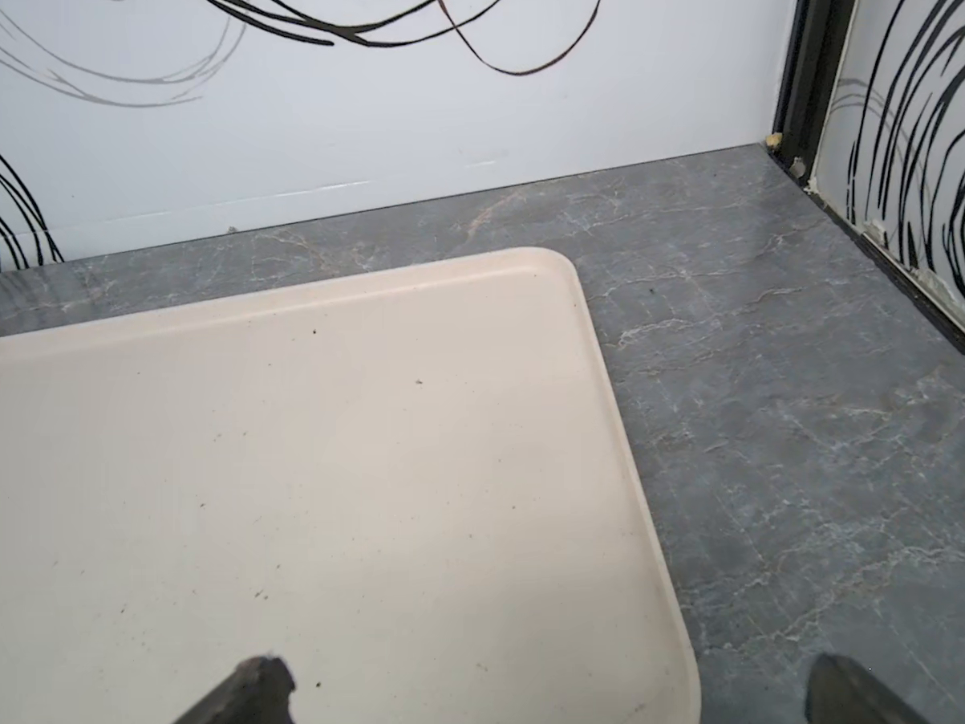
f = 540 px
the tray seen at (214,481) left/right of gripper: left
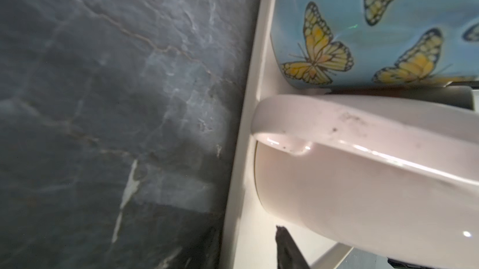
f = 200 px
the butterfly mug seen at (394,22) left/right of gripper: right
